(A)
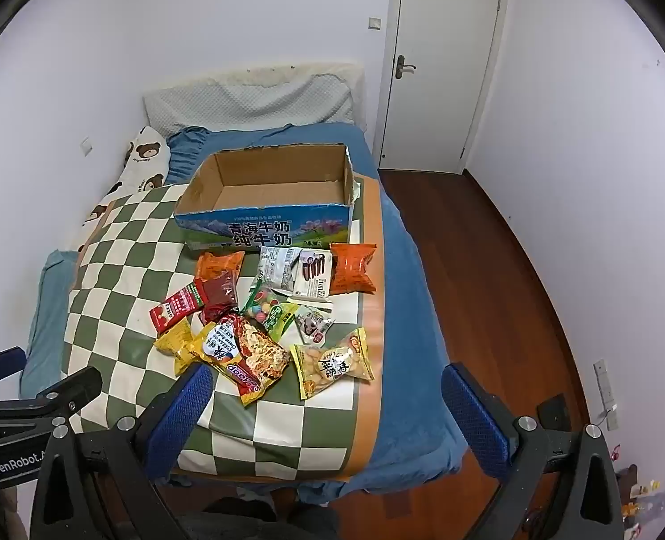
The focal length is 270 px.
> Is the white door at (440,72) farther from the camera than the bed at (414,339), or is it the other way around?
That would be the white door.
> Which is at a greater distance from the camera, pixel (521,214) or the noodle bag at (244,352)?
Farther: pixel (521,214)
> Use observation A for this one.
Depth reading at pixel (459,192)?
Roughly 2.15 m.
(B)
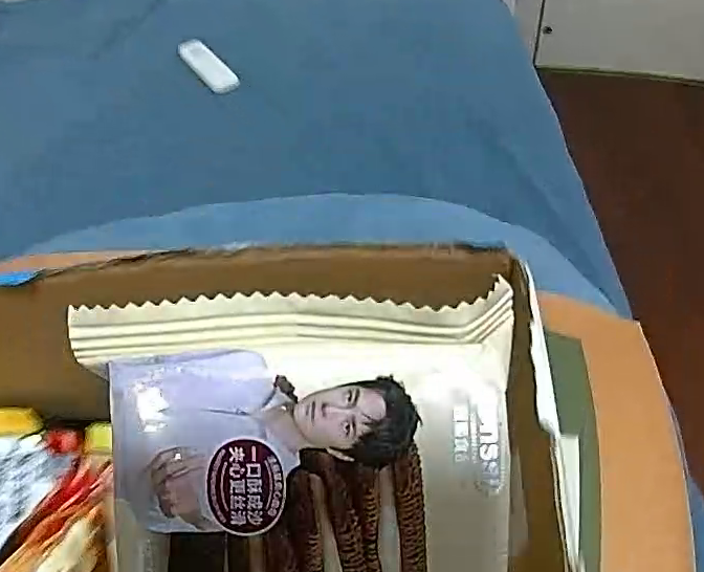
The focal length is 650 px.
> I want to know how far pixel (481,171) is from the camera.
Close to 0.85 m.
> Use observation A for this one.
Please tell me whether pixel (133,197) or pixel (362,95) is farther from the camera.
I think pixel (362,95).
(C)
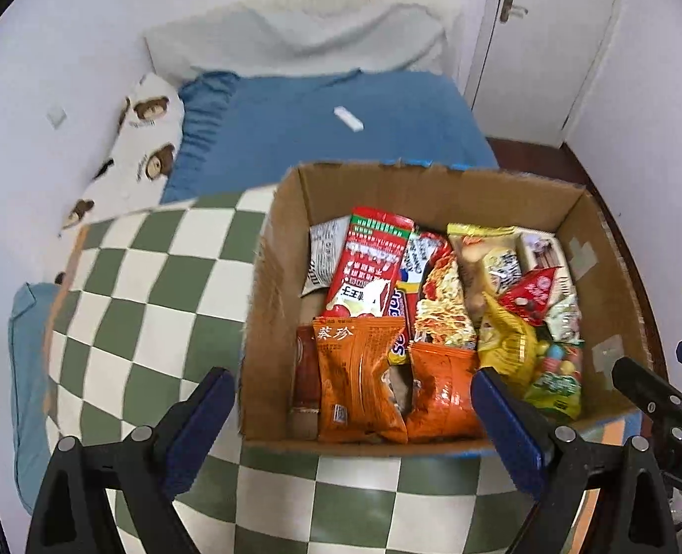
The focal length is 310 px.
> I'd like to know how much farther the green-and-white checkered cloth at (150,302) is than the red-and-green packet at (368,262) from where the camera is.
0.04 m behind.
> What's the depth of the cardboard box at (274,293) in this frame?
About 0.25 m from the camera.
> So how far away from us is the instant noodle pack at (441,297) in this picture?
0.27 m from the camera.
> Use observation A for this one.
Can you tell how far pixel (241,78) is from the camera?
Estimated at 1.42 m.
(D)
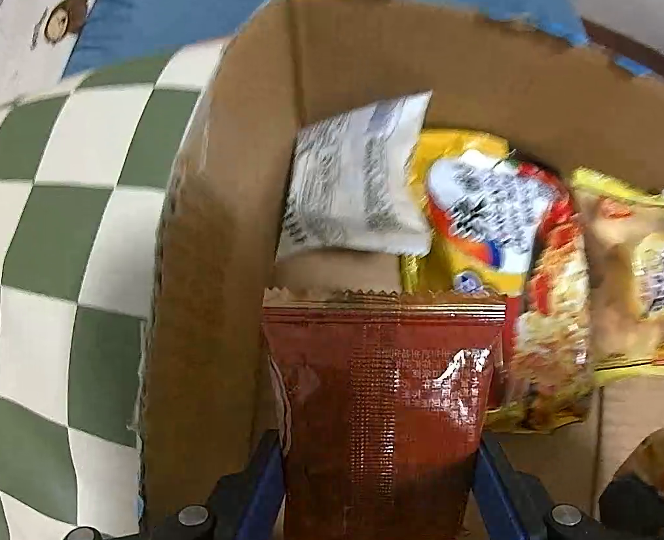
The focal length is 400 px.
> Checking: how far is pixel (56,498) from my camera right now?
About 0.18 m from the camera.
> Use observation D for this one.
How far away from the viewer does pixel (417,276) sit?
It's 0.20 m away.
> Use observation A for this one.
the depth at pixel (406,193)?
Close to 2.04 m.
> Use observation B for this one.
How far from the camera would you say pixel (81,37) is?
Depth: 1.12 m.
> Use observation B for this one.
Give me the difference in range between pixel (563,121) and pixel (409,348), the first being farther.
My estimate is 1.52 m.
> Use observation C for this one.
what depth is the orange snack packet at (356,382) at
I'd estimate 0.22 m.
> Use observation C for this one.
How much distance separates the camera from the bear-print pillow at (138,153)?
The camera is 0.89 m from the bear-print pillow at (138,153).
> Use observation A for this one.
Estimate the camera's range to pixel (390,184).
I'd estimate 2.11 m.
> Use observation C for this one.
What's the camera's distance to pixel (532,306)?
About 0.25 m.
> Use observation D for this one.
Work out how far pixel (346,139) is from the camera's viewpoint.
It's roughly 0.19 m from the lens.
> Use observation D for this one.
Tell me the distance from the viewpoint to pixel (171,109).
0.23 m.
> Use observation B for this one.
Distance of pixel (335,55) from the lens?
Close to 1.02 m.
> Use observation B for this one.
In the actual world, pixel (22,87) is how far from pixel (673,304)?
roughly 1.36 m
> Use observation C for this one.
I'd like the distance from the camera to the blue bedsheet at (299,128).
The depth is 1.02 m.
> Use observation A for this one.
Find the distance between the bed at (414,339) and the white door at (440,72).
It comes to 2.03 m.
